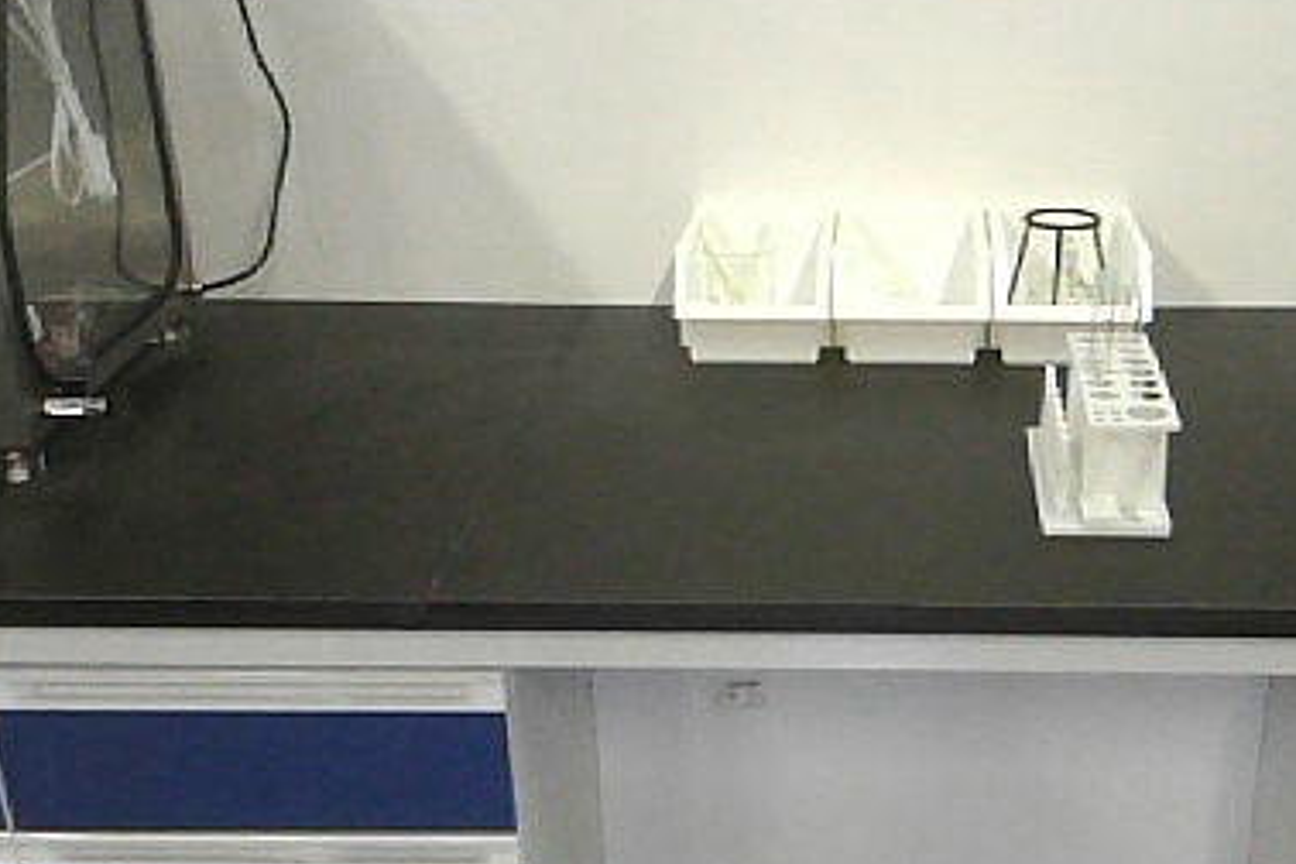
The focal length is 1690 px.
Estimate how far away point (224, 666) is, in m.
1.28
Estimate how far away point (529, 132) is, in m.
1.81
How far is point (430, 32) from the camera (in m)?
1.78
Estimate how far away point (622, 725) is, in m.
1.68
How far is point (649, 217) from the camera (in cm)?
183.9
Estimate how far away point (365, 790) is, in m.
1.31
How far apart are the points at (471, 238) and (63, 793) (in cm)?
78.0
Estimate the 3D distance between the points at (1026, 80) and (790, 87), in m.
0.25
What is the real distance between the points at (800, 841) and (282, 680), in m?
0.61
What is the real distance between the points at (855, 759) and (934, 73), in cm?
71.7
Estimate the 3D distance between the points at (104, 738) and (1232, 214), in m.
1.23
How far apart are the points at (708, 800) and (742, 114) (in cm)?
72.2
